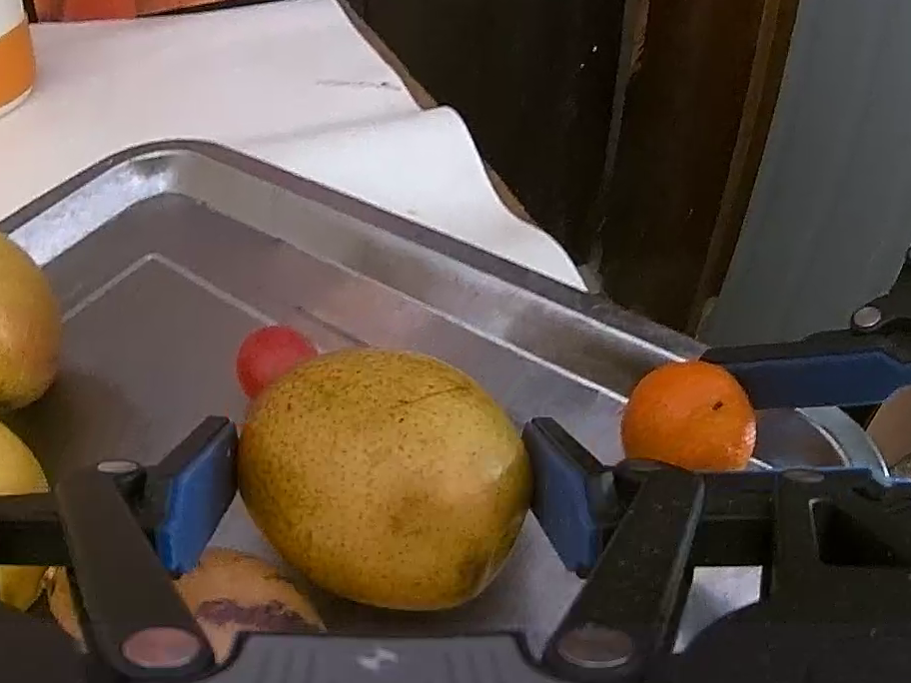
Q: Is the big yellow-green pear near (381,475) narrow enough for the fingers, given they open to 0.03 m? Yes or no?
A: No
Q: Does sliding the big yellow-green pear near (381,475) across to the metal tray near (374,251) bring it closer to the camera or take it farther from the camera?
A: Farther
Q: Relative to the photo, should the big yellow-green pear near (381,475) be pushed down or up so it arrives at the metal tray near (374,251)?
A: Up
